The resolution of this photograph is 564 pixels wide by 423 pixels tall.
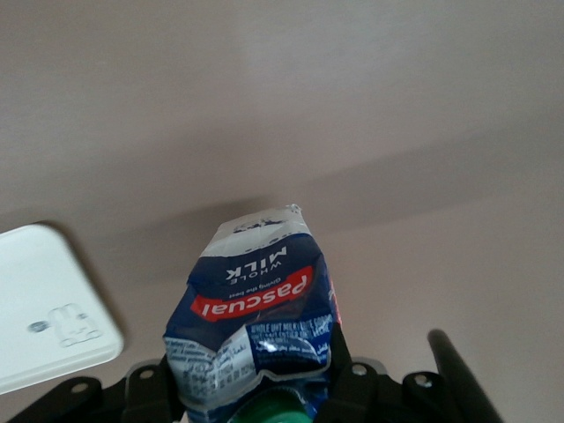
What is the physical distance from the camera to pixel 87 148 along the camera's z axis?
1.300 feet

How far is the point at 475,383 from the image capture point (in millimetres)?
161

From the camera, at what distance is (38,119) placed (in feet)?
1.26

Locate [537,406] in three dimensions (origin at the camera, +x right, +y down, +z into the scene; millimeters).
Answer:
(424, 325, 569)

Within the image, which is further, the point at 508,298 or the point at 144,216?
the point at 508,298

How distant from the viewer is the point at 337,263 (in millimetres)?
461

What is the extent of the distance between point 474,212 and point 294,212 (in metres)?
0.31

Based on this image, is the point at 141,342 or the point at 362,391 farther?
the point at 141,342

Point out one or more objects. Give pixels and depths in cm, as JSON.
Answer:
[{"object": "carton", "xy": [256, 308], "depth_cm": 13.9}]

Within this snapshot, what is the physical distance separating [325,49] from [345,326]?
1.212 ft

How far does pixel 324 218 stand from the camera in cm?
43.9

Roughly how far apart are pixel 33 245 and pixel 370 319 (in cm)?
46.0

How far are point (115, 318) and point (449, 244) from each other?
472mm

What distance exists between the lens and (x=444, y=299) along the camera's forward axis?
1.602 ft

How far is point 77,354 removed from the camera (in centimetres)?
48.4

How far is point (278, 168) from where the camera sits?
41.4cm

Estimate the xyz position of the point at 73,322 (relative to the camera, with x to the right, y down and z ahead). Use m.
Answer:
(-0.290, 0.152, 0.465)

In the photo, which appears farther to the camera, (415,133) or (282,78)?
(415,133)
